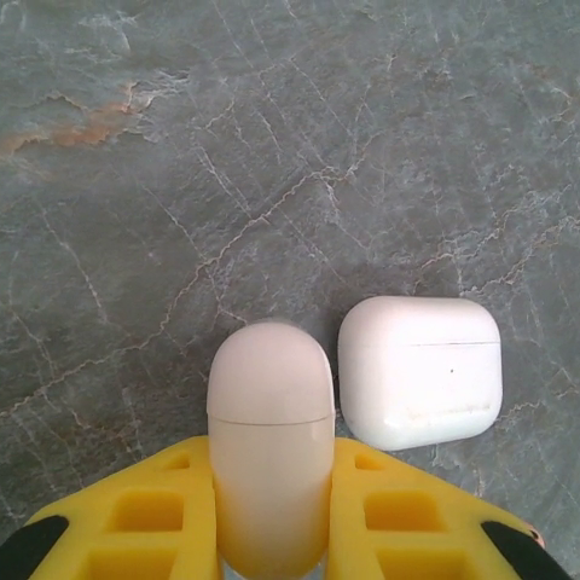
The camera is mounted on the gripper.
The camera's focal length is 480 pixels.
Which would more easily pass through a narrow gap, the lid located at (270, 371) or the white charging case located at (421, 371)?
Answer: the lid
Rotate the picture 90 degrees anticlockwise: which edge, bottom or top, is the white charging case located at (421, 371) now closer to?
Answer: top
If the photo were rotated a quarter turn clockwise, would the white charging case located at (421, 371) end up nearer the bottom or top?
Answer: bottom
